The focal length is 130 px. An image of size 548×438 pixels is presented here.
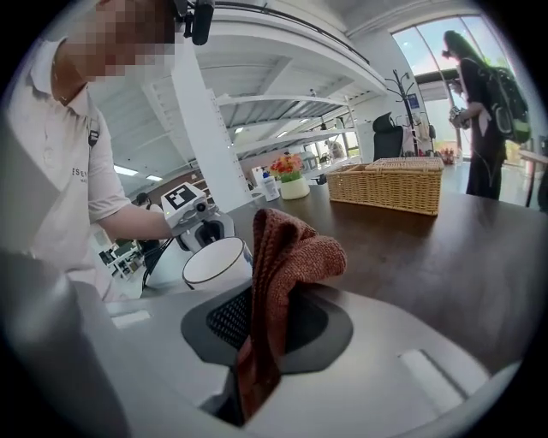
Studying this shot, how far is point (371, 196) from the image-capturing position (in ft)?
0.945

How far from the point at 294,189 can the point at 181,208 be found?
44.0 cm

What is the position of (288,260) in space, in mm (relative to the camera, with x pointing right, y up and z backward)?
(10, -31, -80)

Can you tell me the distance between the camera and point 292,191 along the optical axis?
558mm

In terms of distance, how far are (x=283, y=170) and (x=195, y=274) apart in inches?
18.45

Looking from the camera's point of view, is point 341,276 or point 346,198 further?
point 346,198

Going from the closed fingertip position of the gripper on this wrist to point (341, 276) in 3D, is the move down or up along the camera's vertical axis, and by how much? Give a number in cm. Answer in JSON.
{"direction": "down", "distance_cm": 4.0}

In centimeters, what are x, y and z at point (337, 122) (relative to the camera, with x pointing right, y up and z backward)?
(100.0, 138.7, -162.1)

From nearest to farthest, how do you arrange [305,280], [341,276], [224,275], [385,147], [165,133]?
1. [305,280]
2. [224,275]
3. [341,276]
4. [385,147]
5. [165,133]

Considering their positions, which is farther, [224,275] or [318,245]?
[224,275]

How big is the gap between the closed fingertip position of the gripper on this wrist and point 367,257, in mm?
172

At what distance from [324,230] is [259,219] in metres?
0.230

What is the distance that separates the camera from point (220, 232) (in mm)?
218

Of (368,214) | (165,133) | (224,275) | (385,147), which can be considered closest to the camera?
(224,275)

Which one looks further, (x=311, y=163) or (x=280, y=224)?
(x=311, y=163)

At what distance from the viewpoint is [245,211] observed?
25.12 inches

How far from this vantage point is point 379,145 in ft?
3.465

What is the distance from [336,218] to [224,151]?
2.768ft

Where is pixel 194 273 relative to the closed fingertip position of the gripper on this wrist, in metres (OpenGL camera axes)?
(-0.074, -0.010, -0.009)

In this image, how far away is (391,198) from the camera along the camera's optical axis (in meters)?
0.241

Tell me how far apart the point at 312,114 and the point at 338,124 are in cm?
55.6

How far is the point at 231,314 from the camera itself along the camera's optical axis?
66 mm

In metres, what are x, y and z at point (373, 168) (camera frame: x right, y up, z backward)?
(0.243, 0.106, -0.255)

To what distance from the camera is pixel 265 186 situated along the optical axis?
0.638 metres

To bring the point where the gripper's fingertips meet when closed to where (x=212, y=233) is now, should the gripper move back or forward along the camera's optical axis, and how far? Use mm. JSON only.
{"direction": "forward", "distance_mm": 134}

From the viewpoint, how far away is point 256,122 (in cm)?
158.7

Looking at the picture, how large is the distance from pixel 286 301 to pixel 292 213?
0.366 metres
